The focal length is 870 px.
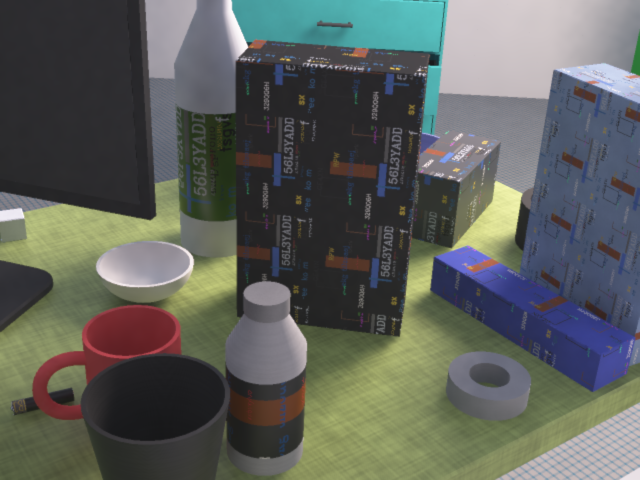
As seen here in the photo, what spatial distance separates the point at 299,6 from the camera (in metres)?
2.45

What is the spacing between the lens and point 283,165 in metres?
0.69

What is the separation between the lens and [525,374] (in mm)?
676

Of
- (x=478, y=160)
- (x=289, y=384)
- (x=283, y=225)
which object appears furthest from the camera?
(x=478, y=160)

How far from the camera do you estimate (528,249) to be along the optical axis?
809 millimetres

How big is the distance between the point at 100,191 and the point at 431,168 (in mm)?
379

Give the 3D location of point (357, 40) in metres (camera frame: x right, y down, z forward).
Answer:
(0.108, -0.572, 2.483)

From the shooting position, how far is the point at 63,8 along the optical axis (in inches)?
22.98

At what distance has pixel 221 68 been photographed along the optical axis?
0.78 m

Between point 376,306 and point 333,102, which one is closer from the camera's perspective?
point 333,102

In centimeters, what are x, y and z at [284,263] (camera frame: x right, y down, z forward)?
(-3.0, 2.0, 73.5)

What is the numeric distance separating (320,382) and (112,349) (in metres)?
0.17

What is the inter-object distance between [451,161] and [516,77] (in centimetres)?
337.1

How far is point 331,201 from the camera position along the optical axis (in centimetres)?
70.2

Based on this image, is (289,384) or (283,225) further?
(283,225)

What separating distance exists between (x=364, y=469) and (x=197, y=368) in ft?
0.46

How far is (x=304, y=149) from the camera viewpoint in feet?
2.25
